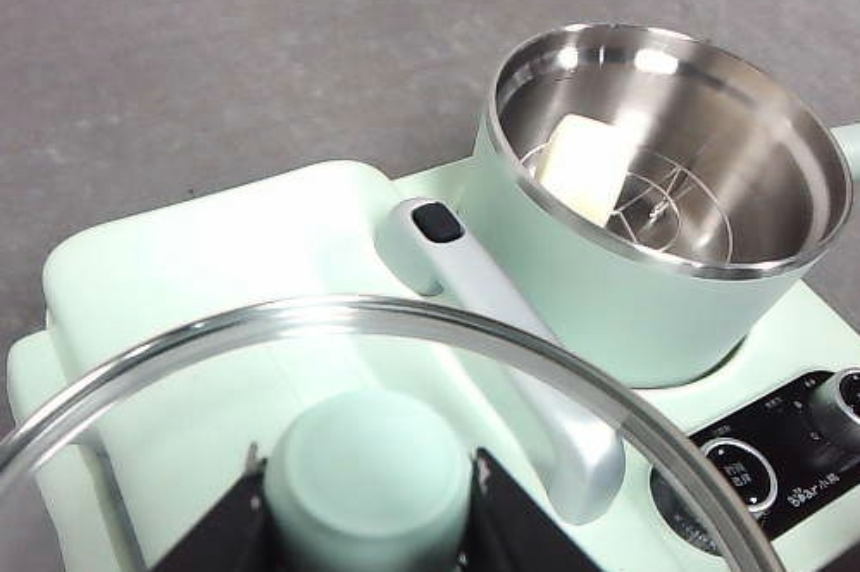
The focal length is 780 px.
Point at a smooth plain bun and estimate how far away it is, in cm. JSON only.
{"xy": [583, 169], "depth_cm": 35.0}
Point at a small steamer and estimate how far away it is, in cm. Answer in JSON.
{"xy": [664, 197], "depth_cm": 39.6}
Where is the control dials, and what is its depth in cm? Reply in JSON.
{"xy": [850, 410], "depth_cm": 34.3}
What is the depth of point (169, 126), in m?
0.508
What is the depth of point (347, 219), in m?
0.357
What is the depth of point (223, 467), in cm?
27.6
